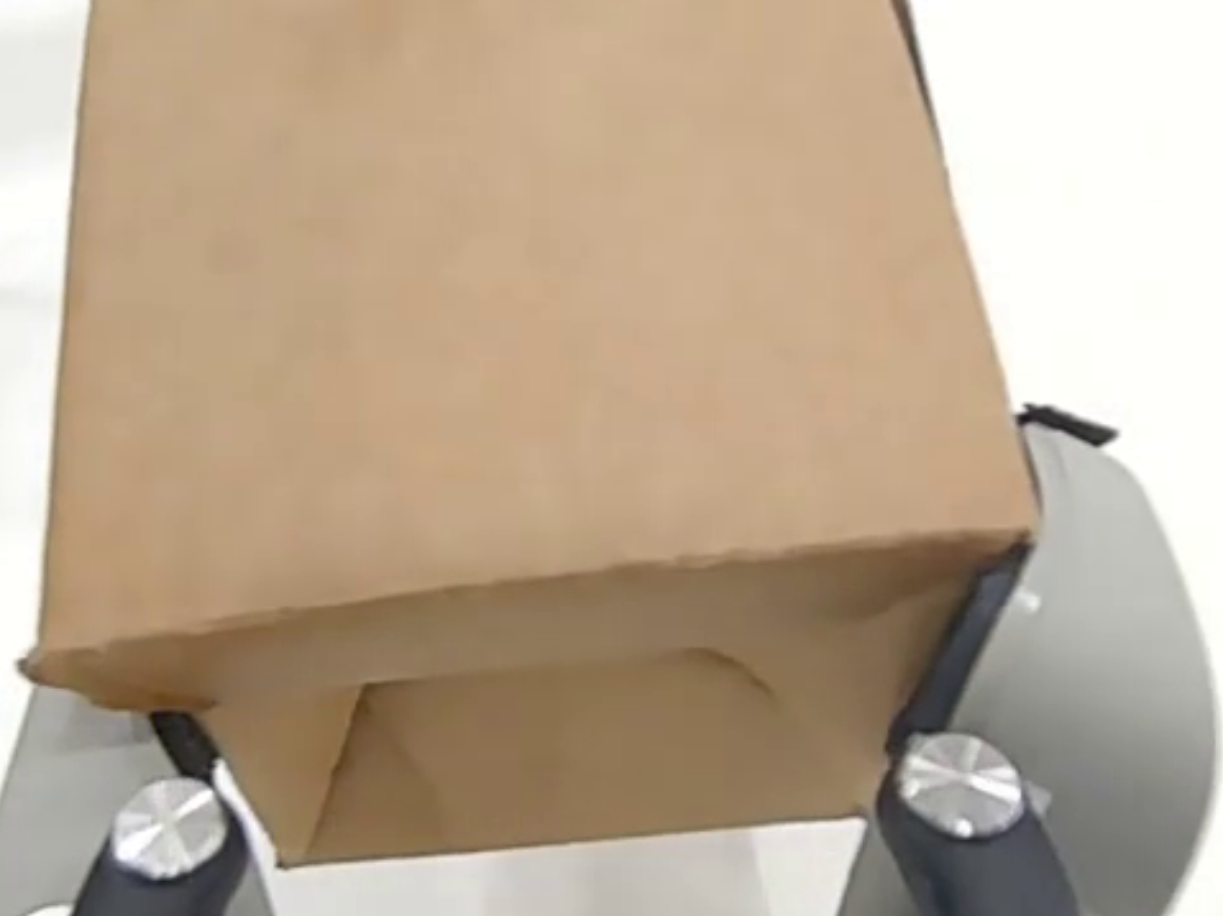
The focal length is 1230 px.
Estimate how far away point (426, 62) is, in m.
0.113
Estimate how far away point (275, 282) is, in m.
0.100
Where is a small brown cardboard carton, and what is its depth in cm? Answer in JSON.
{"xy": [533, 438], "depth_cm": 9.2}
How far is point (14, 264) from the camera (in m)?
0.362
